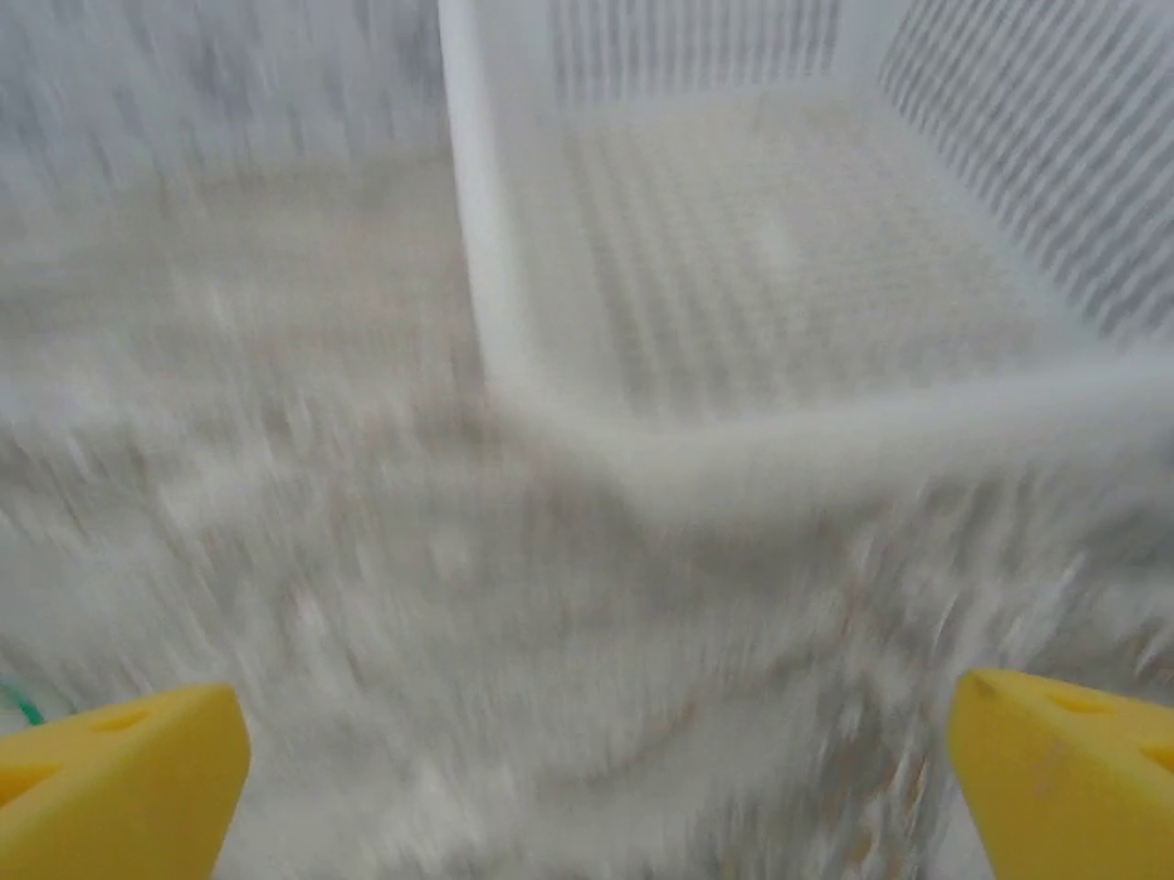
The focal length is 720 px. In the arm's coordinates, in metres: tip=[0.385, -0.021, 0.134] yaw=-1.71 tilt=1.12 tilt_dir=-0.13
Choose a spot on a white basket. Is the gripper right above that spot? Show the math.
White basket: at (809, 252)
Going straight down, the gripper lands at: (611, 866)
Gap right in the picture: about 0.100 m
Gap up in the picture: about 0.239 m
Picture right, in the arm's axes = (cos(yaw), sin(yaw)) = (cos(-1.71), sin(-1.71)) = (-0.139, -0.990)
Picture up, in the arm's axes = (-sin(yaw), cos(yaw)) = (0.990, -0.139)
Move = gap right * picture right + gap up * picture up = 0.100 * (-0.139, -0.990) + 0.239 * (0.990, -0.139) = (0.223, -0.132) m
Target = tip + move = (0.385, -0.021) + (0.223, -0.132) = (0.608, -0.153) m
Length of the move = sqrt(0.223^2 + (-0.132)^2) = 0.259 m
Lined up (within 0.02 m)? 0.259 >= 0.02, so no
